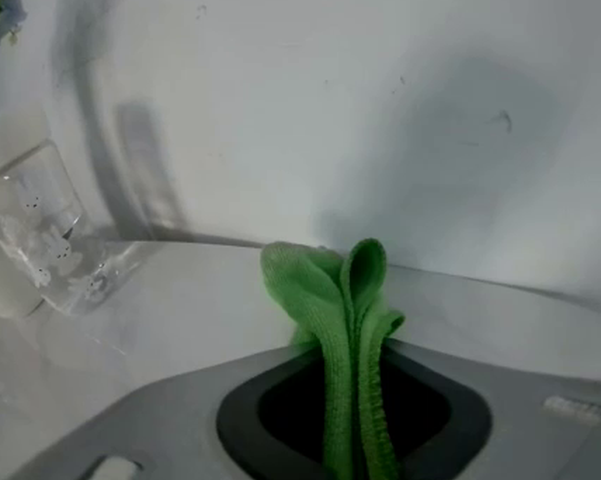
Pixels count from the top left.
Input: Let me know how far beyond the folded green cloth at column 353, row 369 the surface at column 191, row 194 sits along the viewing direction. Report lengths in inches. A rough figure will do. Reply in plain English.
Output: The front-to-back separation from the folded green cloth at column 353, row 369 back to the surface at column 191, row 194 is 4 inches.
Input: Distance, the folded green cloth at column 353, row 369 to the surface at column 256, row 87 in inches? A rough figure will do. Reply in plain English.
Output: The Euclidean distance from the folded green cloth at column 353, row 369 to the surface at column 256, row 87 measures 6 inches.
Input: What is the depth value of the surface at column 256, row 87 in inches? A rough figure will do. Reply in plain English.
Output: The estimated depth of the surface at column 256, row 87 from the camera is 4 inches.
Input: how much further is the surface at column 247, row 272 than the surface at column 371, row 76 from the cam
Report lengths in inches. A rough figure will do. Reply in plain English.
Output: The surface at column 247, row 272 is farther from the camera than the surface at column 371, row 76 by 3 inches.
